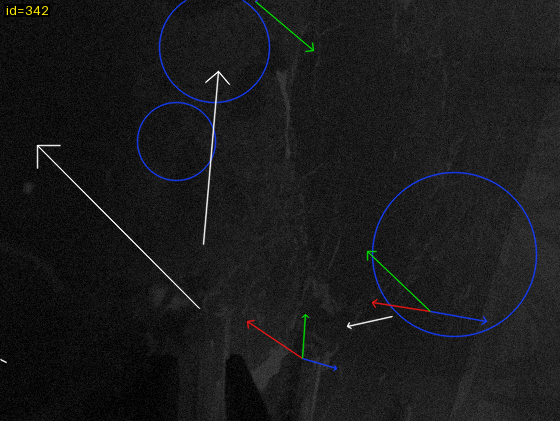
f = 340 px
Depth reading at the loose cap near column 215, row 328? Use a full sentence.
Measured from the camera, the loose cap near column 215, row 328 is 0.104 m away.
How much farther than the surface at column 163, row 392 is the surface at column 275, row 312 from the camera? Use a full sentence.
From the camera, the surface at column 275, row 312 is more distant than the surface at column 163, row 392 by 0.056 m.
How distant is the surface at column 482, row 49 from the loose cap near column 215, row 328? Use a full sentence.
The estimated distance from the surface at column 482, row 49 to the loose cap near column 215, row 328 is 0.261 m.
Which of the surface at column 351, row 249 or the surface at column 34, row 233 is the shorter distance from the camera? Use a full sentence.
When the surface at column 351, row 249 and the surface at column 34, row 233 are compared by distance to the camera, the closer is the surface at column 34, row 233.
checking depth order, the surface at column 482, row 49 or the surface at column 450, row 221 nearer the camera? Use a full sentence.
Out of the surface at column 482, row 49 and the surface at column 450, row 221, closest to the camera is the surface at column 482, row 49.
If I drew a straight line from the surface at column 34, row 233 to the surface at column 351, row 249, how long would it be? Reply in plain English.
Straight-line distance, the surface at column 34, row 233 to the surface at column 351, row 249: 0.142 m.
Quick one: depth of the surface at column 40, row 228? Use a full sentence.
The camera depth at the surface at column 40, row 228 is 0.057 m.
